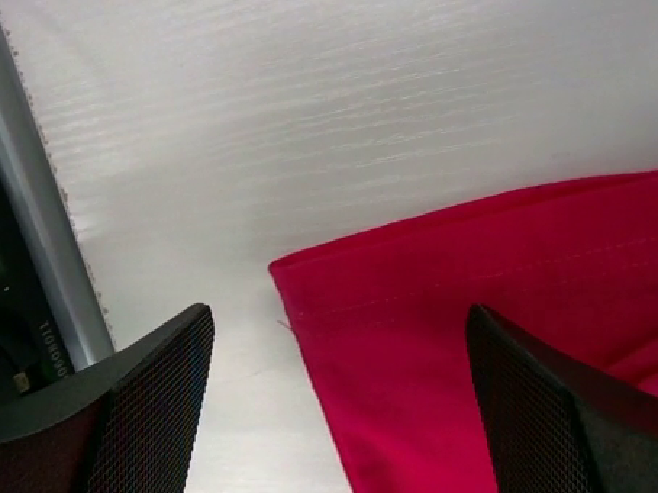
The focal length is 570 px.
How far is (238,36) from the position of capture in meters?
0.15

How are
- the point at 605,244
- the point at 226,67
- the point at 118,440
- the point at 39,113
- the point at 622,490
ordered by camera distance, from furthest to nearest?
the point at 39,113 > the point at 226,67 > the point at 605,244 > the point at 118,440 > the point at 622,490

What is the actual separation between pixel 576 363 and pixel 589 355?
41mm

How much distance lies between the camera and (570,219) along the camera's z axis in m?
0.13

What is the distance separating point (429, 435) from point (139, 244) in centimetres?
10.5

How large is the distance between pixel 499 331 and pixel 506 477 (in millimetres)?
31

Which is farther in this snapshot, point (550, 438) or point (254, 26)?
point (254, 26)

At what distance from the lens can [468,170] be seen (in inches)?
5.46

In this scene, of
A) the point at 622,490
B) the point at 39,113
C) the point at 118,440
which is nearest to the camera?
the point at 622,490

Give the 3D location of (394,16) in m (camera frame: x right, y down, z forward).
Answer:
(0.016, -0.054, 0.134)

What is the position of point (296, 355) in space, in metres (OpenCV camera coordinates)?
(-0.010, 0.033, 0.172)

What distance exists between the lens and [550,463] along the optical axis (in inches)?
3.71

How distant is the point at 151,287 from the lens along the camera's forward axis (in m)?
0.18

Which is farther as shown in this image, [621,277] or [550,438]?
[621,277]

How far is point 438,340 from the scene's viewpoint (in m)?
0.15

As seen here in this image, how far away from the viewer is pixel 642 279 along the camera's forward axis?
0.427ft

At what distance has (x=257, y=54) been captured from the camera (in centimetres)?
14.9

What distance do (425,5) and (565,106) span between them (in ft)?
0.13

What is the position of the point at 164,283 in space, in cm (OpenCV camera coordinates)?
(-5.2, 1.2, 18.1)

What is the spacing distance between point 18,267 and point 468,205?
0.503ft

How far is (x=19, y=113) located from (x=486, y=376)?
15.9cm

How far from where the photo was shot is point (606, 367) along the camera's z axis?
0.458ft

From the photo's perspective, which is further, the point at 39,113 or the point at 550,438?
the point at 39,113
